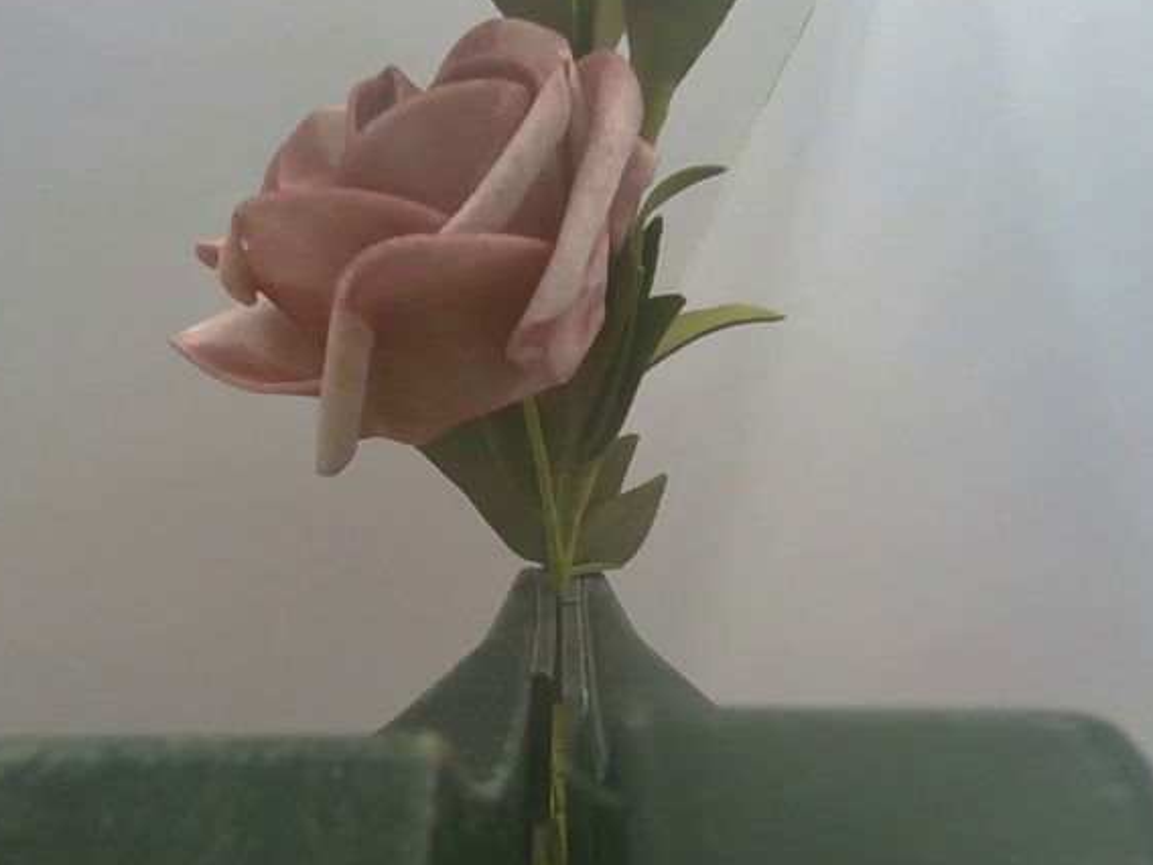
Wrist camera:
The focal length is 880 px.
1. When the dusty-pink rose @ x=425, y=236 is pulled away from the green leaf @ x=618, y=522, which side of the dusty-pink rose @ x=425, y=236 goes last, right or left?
Right
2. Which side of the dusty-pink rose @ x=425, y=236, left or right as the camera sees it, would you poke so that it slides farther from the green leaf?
Right
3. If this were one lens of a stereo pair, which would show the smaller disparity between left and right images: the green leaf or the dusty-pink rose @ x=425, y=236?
The green leaf
